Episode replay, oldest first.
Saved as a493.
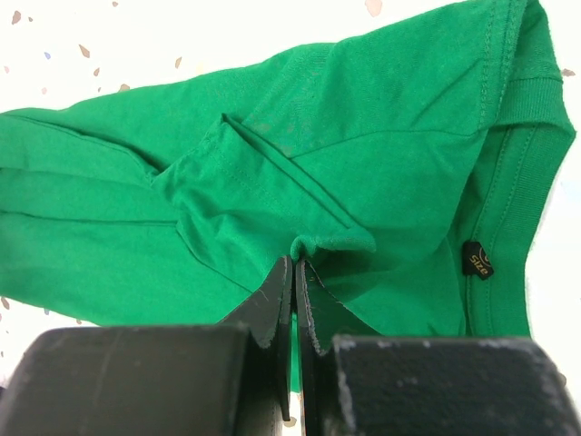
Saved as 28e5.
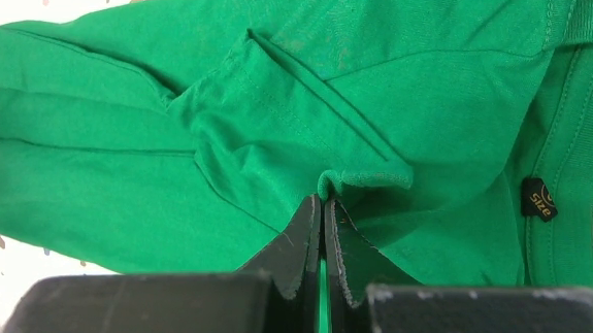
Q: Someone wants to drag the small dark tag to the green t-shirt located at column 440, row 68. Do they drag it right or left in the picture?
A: left
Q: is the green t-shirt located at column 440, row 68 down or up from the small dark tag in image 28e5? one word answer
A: up
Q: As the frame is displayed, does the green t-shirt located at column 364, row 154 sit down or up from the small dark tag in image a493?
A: up
